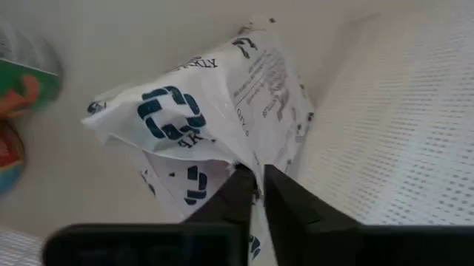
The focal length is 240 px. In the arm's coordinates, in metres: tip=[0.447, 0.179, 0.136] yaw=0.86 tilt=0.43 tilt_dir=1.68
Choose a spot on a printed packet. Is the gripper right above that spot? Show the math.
Printed packet: pixel (215, 111)
Spot straight below the gripper: (211, 151)
Error right in the image ≈ -0.023 m
Error up in the image ≈ 0.029 m
Image right, in the arm's axes = (cos(yaw), sin(yaw)) = (cos(0.86), sin(0.86)) = (0.652, 0.758)
Image up, in the arm's axes = (-sin(yaw), cos(yaw)) = (-0.758, 0.652)
Move = error right × image right + error up × image up = -0.023 × (0.652, 0.758) + 0.029 × (-0.758, 0.652) = (-0.037, 0.001) m
Target = tip + move = (0.447, 0.179) + (-0.037, 0.001) = (0.410, 0.180) m
Length of the move = √((-0.037)² + 0.001²) = 0.037 m
Lined up (within 0.02 m)? 0.037 ≥ 0.02, so no
